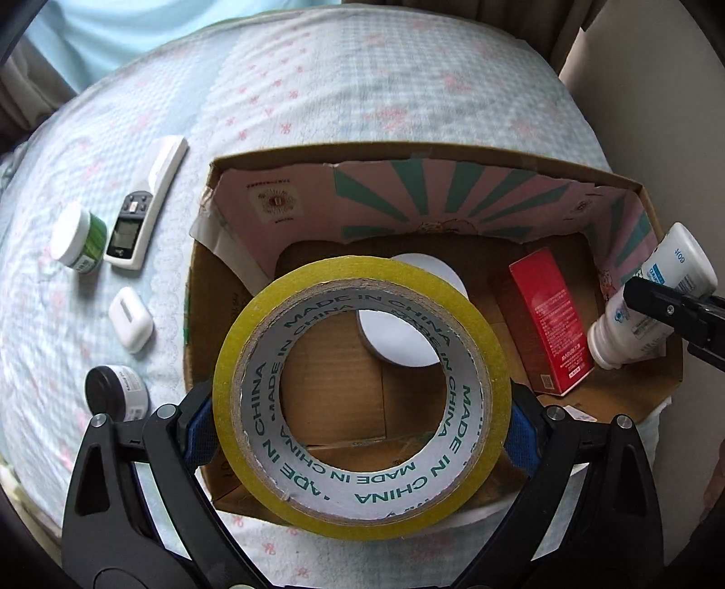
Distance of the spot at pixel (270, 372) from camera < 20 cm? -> Yes
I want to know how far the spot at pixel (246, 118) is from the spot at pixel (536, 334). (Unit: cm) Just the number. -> 34.2
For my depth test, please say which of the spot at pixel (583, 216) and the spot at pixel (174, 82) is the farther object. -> spot at pixel (174, 82)
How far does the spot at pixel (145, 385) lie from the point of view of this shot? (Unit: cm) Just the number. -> 18.0
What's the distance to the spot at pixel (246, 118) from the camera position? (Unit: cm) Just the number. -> 25.5
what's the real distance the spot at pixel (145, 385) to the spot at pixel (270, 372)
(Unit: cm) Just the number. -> 19.1
